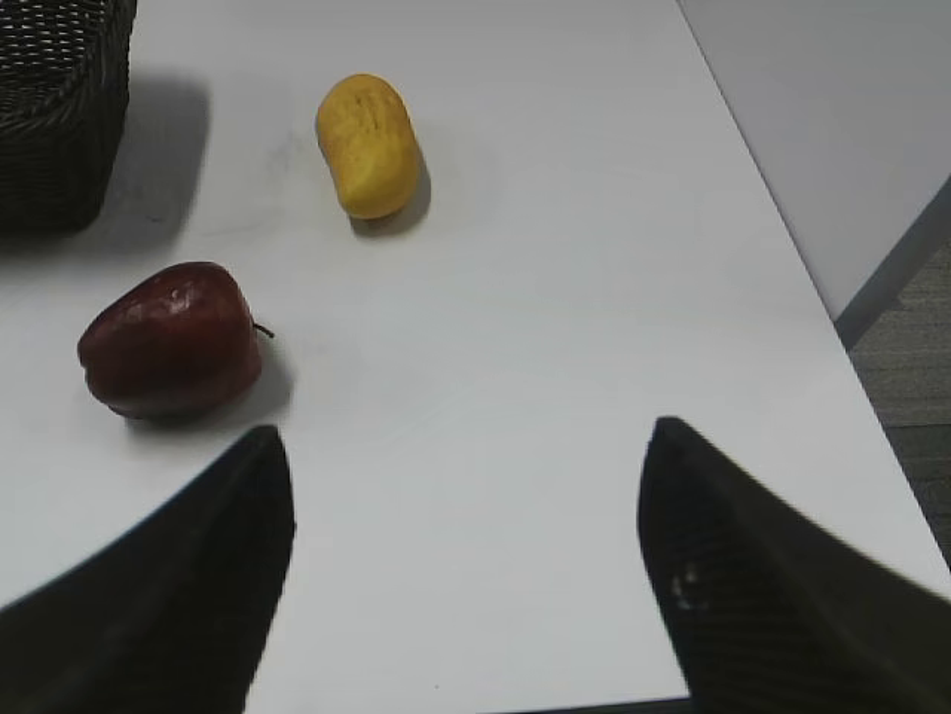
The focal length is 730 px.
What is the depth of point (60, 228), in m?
0.45
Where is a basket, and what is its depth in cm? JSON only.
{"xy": [60, 104], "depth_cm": 37.3}
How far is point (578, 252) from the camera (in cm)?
45.2
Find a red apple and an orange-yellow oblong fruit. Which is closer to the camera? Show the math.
Red apple: pixel (168, 339), depth ≈ 33.6 cm
Orange-yellow oblong fruit: pixel (367, 145), depth ≈ 44.3 cm
Compare the depths: 33.6 < 44.3
Answer: red apple
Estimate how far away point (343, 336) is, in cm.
41.1
